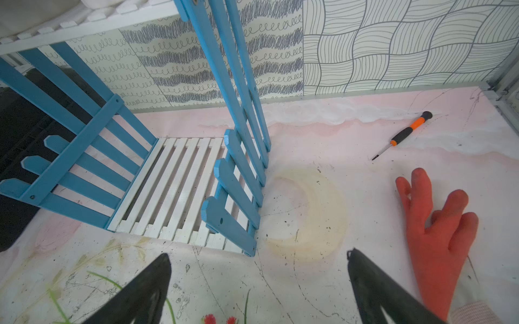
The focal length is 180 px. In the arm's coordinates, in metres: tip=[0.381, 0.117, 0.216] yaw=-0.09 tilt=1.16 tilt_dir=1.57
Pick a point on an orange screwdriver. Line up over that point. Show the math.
Orange screwdriver: at (426, 116)
Where the gripper would land: (286, 296)
Error right in the picture ≈ 0.280 m
Error up in the picture ≈ 0.247 m
Picture right, in the arm's axes = (cos(yaw), sin(yaw)) = (cos(-0.09), sin(-0.09)) = (0.996, -0.090)
Picture up, in the arm's axes = (-sin(yaw), cos(yaw)) = (0.090, 0.996)
Move = error right × picture right + error up × picture up = 0.280 × (0.996, -0.090) + 0.247 × (0.090, 0.996) = (0.301, 0.221) m
Target = tip + move = (0.381, 0.117) + (0.301, 0.221) = (0.682, 0.338) m
Distance to move = √(0.301² + 0.221²) = 0.373 m
Lined up before the move (within 0.02 m)? 0.373 ≥ 0.02, so no
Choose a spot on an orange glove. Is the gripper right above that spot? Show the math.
Orange glove: at (440, 243)
Where the gripper would land: (286, 296)
Error right in the picture ≈ 0.190 m
Error up in the picture ≈ 0.044 m
Picture right, in the arm's axes = (cos(yaw), sin(yaw)) = (cos(-0.09), sin(-0.09)) = (0.996, -0.090)
Picture up, in the arm's axes = (-sin(yaw), cos(yaw)) = (0.090, 0.996)
Move = error right × picture right + error up × picture up = 0.190 × (0.996, -0.090) + 0.044 × (0.090, 0.996) = (0.193, 0.027) m
Target = tip + move = (0.381, 0.117) + (0.193, 0.027) = (0.574, 0.144) m
Distance to move = √(0.193² + 0.027²) = 0.195 m
Lined up (within 0.02 m)? 0.195 ≥ 0.02, so no
